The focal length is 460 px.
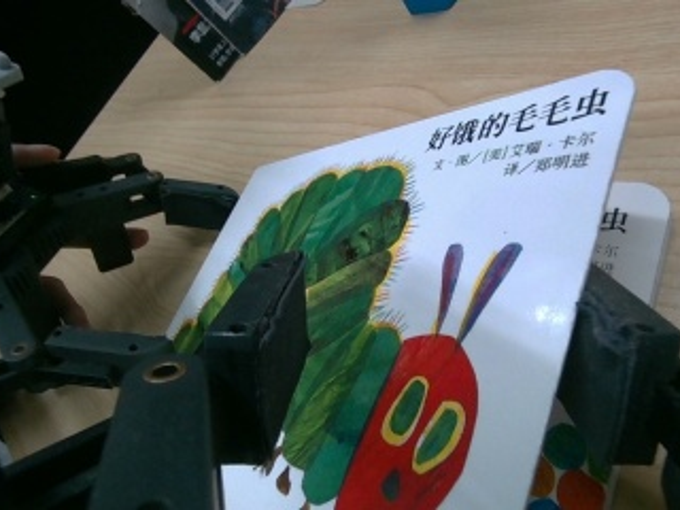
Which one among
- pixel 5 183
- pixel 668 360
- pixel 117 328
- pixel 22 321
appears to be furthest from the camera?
pixel 117 328

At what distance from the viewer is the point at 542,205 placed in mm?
86

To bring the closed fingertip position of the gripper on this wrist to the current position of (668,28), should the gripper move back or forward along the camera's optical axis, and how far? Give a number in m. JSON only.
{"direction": "forward", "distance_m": 0.040}

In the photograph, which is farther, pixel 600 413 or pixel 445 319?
pixel 445 319

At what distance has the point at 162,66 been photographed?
1.517ft

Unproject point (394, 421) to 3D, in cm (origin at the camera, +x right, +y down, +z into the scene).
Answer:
(1.1, 3.2, 8.8)

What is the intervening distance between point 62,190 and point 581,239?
0.232 m

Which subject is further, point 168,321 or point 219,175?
point 219,175

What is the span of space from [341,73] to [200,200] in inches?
4.22

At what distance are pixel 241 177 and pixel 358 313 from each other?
18.1 centimetres

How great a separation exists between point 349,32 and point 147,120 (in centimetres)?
21.7

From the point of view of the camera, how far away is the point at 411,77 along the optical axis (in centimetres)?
22.3

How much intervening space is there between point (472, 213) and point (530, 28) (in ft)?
0.456

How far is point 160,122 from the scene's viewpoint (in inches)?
15.50

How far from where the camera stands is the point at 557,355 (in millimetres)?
72

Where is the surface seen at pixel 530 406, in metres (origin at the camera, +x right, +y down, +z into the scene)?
(0.030, 0.024, 0.071)

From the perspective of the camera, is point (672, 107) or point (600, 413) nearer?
point (600, 413)

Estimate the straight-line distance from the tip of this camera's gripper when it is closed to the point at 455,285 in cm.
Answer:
1.9

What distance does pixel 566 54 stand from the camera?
0.566ft

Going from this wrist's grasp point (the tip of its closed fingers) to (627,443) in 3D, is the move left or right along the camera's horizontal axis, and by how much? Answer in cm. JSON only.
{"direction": "right", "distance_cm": 2.4}

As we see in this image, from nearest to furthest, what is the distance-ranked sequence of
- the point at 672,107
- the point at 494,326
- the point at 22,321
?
the point at 494,326
the point at 672,107
the point at 22,321

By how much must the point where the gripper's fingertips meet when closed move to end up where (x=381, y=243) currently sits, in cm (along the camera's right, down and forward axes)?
(-0.8, -1.2, 1.1)

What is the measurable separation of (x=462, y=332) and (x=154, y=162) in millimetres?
330

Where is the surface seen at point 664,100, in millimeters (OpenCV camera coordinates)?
(105, -50, 140)

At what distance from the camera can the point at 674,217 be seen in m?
0.122

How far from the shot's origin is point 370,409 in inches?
3.70

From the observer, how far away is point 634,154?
0.138 metres
